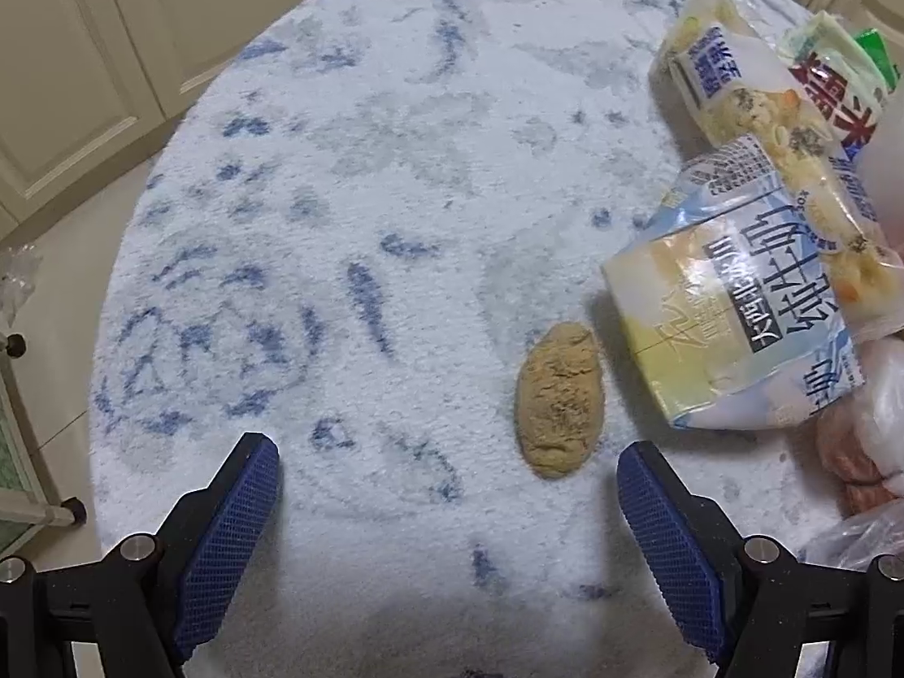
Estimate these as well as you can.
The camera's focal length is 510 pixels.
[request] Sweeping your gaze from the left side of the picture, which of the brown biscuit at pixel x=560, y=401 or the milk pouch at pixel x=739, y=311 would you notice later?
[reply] the milk pouch
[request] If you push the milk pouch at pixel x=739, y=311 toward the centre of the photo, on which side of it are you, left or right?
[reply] right
